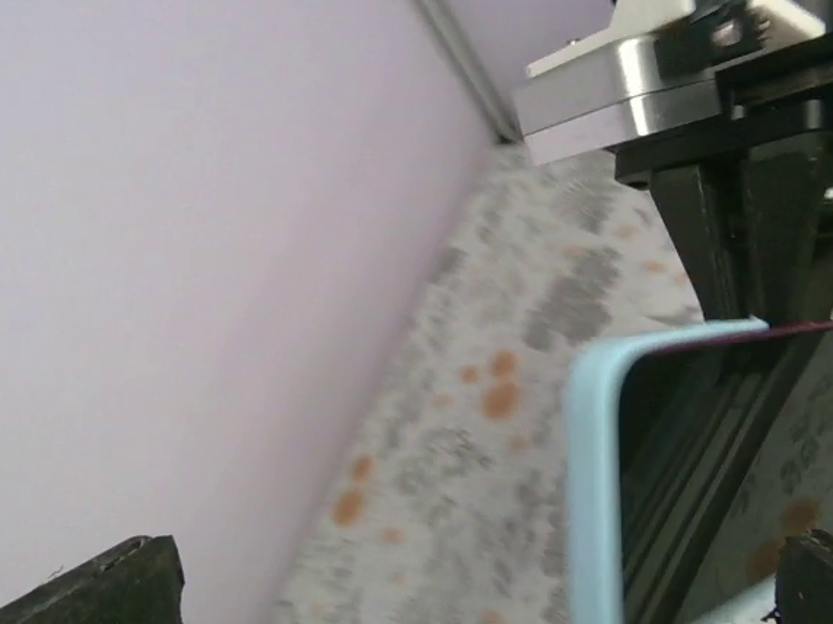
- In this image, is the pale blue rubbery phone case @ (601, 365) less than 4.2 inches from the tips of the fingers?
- yep
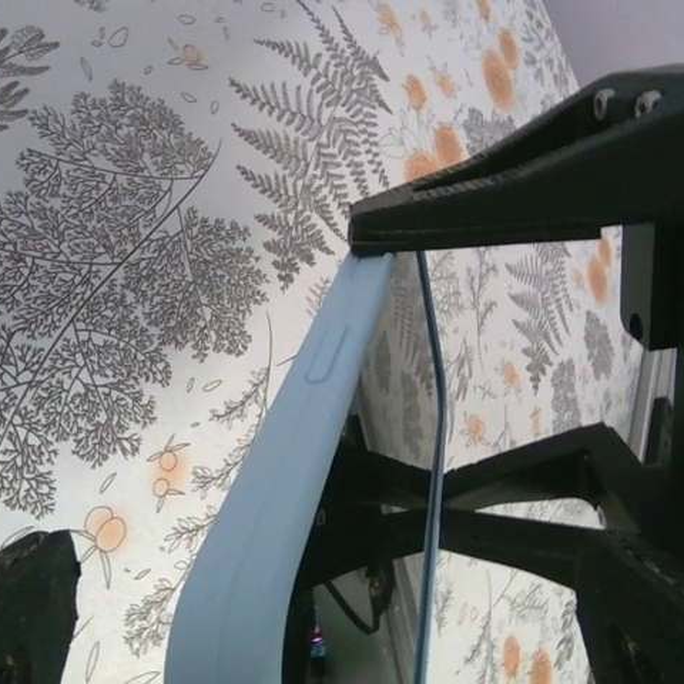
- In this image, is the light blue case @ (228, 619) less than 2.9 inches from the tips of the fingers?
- yep
